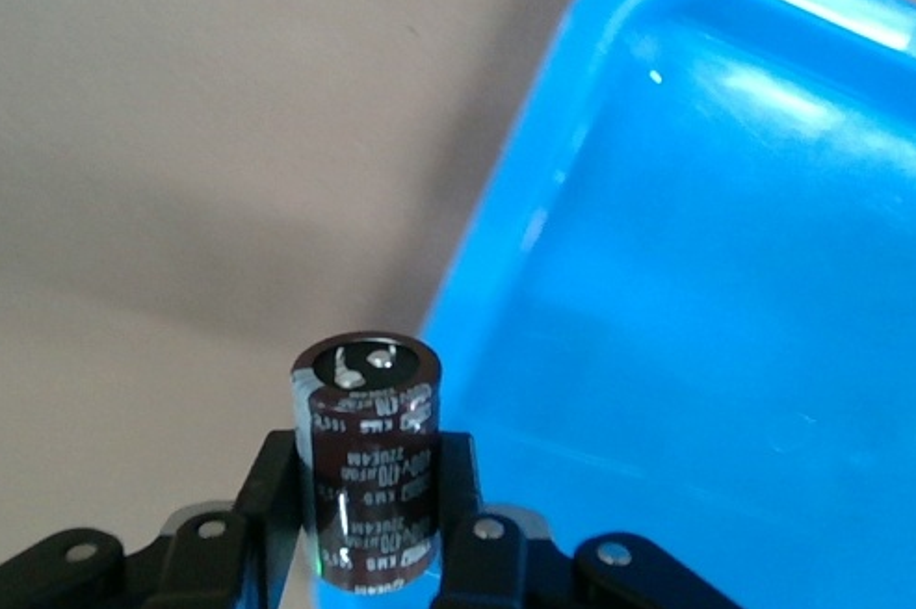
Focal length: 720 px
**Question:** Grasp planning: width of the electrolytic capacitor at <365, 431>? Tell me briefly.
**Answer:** 2.7 centimetres

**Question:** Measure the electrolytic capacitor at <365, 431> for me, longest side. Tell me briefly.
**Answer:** 5.3 centimetres end to end.

